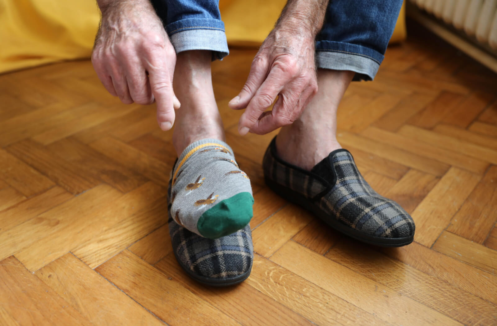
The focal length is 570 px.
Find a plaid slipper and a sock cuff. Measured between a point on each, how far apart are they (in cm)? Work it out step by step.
Plaid slipper: pixel (340, 199), depth: about 87.9 cm
Sock cuff: pixel (197, 148), depth: about 86.0 cm
Difference across the image: about 23.3 cm
Depth difference = 87.9 - 86.0 = 1.9 cm
Total distance = sqrt(difference across the image^2 + depth difference^2) = sqrt(23.3^2 + 1.9^2) = 23.4 cm
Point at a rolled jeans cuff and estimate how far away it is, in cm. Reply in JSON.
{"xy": [348, 58], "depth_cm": 92.7}
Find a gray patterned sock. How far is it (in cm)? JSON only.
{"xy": [211, 191], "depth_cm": 78.3}
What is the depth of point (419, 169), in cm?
107.9
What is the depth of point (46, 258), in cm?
83.8
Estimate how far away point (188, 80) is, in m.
0.89
